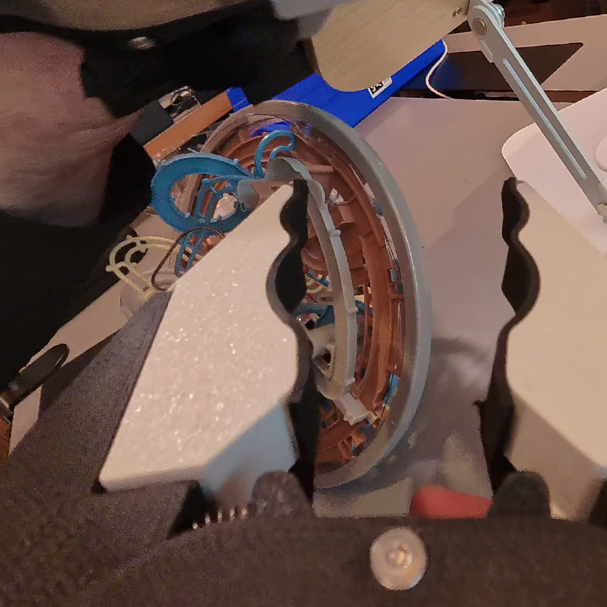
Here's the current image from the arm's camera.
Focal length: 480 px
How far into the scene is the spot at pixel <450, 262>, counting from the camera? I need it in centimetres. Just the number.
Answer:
34.4
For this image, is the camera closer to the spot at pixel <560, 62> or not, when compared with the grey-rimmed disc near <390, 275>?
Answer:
no
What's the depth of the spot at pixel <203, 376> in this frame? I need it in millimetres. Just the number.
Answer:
81
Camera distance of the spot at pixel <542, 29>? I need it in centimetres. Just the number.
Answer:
52.2
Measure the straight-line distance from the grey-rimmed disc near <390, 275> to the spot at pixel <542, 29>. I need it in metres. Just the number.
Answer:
0.528
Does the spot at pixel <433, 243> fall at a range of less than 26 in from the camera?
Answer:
yes
